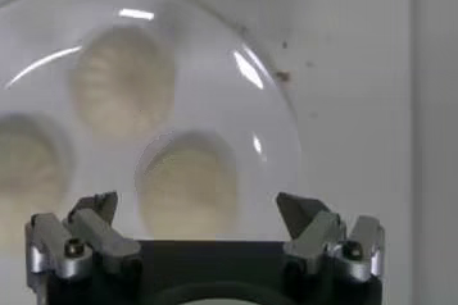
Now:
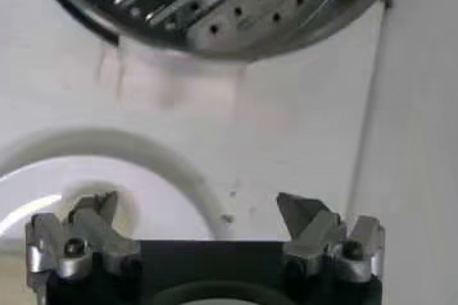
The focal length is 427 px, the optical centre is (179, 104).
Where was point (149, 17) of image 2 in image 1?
out of view
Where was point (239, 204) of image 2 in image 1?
[294, 57]
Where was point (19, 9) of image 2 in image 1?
out of view
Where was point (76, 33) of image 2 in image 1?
out of view
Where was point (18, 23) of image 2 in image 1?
out of view
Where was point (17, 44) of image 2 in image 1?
out of view
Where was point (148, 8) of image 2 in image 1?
out of view
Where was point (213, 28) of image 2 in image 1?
out of view
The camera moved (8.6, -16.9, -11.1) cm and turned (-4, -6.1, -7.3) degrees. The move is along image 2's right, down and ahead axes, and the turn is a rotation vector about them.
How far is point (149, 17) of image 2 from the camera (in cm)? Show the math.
Match in image 1: out of view, so can't triangulate
Depth ~ 32.1 cm
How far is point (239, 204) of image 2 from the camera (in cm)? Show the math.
Match in image 1: (294, 57)
Lens distortion: small
Corrected for the turn = (294, 57) rotated by (4, 6.1, 7.3) degrees = (353, 43)
Parallax in y = 43 - 204 = -161 px
Pixels from centre = 43 - 104 = -61 px
Depth = (focal length * move down - pixels from centre * move ahead) / parallax = (427 * (-16.9) - (-61) * (-11.1)) / (-161) = (-7216.3 - 677.1) / (-161) = -7893.4 / (-161) = 49.0 cm
